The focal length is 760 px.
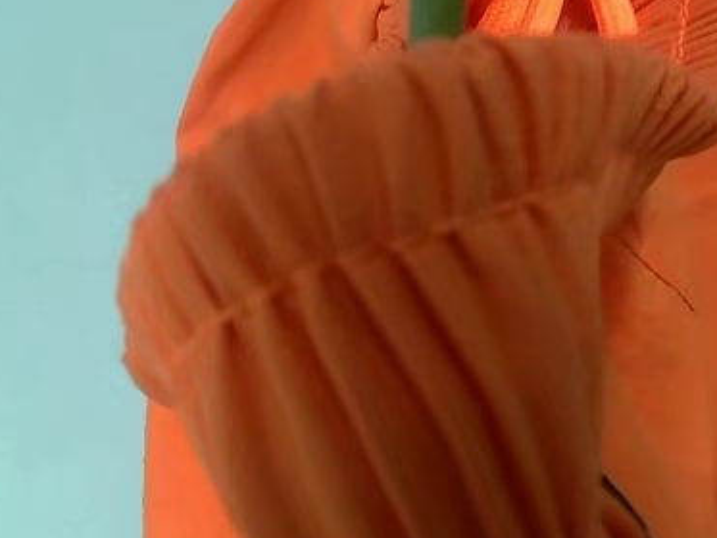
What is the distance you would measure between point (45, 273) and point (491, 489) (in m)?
0.27

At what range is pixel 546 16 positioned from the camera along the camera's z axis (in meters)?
0.12

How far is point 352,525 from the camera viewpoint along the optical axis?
0.211 ft

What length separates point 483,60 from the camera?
0.07m

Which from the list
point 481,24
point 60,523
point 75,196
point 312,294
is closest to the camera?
point 312,294

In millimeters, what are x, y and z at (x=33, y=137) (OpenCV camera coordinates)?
(-146, -59, 346)

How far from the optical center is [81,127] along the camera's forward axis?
13.37 inches

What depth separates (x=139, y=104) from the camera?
336 mm

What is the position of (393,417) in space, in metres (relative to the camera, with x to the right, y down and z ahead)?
(0.003, 0.013, 0.066)

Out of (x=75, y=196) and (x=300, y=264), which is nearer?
(x=300, y=264)

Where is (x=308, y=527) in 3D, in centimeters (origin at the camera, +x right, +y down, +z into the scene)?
(-0.4, 2.2, 6.5)

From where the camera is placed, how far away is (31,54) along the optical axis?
0.38 m

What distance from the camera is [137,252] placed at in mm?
72

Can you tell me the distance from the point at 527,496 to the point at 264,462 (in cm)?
2.4

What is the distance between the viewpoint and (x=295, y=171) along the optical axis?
6.7 centimetres

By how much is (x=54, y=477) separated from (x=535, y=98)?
0.23 m

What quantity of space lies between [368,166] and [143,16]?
33.6cm

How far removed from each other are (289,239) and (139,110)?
28.9 centimetres

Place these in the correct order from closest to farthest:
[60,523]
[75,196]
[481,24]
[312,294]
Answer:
[312,294] < [481,24] < [60,523] < [75,196]

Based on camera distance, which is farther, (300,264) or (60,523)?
(60,523)

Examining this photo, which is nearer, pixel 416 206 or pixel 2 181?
pixel 416 206

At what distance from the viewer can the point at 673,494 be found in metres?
0.12
